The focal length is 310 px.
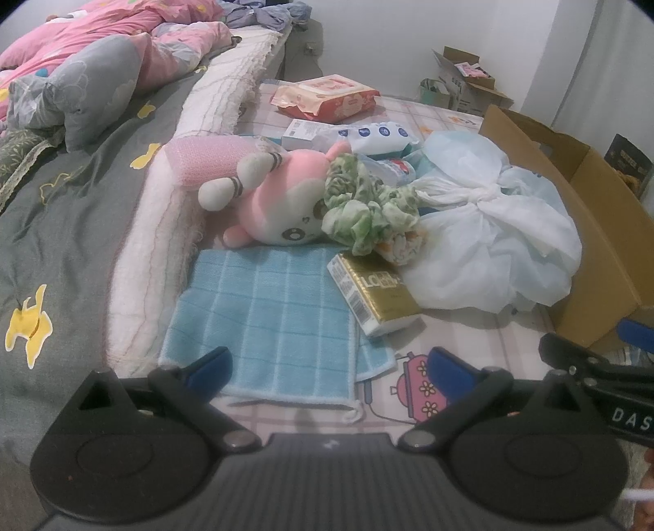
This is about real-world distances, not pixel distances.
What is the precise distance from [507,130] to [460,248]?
0.843 ft

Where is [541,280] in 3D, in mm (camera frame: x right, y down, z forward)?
(184, 2, 220)

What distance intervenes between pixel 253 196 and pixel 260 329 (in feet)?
0.35

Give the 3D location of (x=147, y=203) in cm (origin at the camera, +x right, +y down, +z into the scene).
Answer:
(-16.2, -6.6, 22.6)

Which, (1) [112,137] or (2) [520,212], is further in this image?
(1) [112,137]

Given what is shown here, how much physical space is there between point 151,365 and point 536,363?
1.105 ft

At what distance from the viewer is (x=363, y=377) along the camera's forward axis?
22.3cm

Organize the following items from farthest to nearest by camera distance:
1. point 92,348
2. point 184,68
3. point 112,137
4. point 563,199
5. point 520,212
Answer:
point 184,68 > point 112,137 > point 563,199 > point 520,212 > point 92,348

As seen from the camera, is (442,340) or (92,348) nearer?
(92,348)

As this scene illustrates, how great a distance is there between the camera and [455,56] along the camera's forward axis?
1.46 m

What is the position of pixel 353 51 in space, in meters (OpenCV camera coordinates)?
(0.136, -1.419, 1.511)

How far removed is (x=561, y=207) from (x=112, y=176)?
0.49 m

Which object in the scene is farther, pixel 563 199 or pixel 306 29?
pixel 306 29

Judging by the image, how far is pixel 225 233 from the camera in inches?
9.93

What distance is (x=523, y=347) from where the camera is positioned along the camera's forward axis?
257mm

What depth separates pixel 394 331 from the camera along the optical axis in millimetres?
240

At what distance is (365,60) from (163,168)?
1.86m

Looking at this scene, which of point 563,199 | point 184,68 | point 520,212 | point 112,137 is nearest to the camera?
point 520,212

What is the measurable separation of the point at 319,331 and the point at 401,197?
12.1 cm

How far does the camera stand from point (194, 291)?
22.6cm

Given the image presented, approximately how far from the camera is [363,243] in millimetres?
220

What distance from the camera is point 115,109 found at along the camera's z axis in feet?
1.15

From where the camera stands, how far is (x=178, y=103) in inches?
15.74
